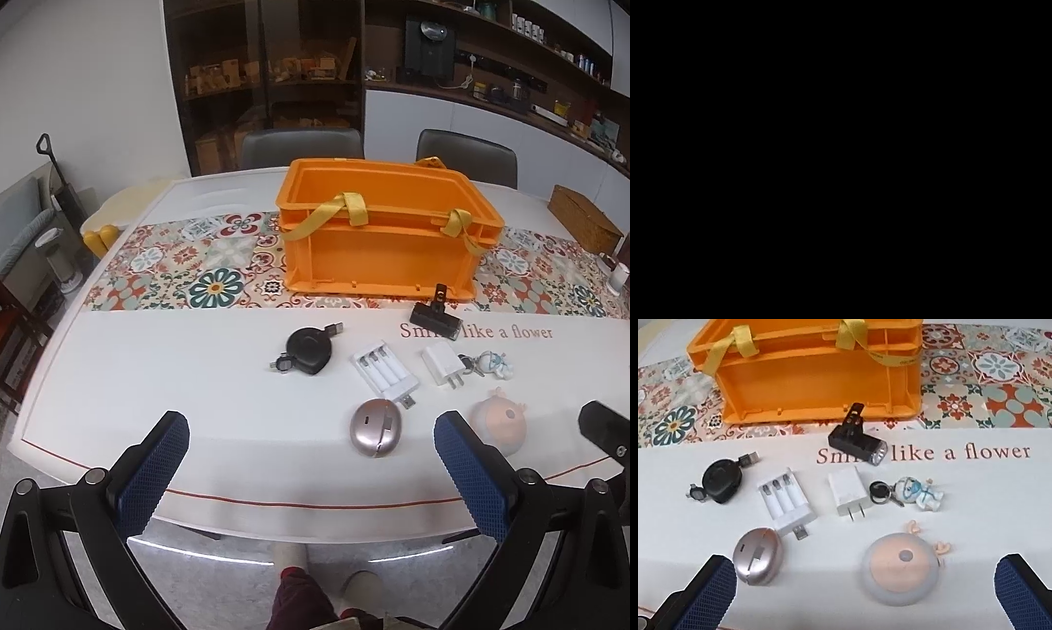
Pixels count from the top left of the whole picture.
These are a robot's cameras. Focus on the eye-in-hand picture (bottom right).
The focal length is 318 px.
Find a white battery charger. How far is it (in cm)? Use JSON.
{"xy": [786, 501], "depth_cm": 35.7}
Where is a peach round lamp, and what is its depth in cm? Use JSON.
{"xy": [901, 570], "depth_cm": 27.0}
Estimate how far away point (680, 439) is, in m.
0.452
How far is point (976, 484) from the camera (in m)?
0.352
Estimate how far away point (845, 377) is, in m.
0.383
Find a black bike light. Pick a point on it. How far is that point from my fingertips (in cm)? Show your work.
Where the fingertips would meet: pixel (868, 555), depth: about 12.9 cm
Black bike light: pixel (859, 443), depth: about 37.7 cm
Forward = object depth - fingertip depth = 37.7 - 12.9 = 24.8 cm
Right of the fingertips: about -0.8 cm
Down from the fingertips: about -6.6 cm
Straight-line distance = sqrt(forward^2 + right^2 + down^2) = sqrt(24.8^2 + (-0.8)^2 + (-6.6)^2) = 25.7 cm
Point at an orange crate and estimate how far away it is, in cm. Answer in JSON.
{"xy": [819, 366], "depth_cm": 36.8}
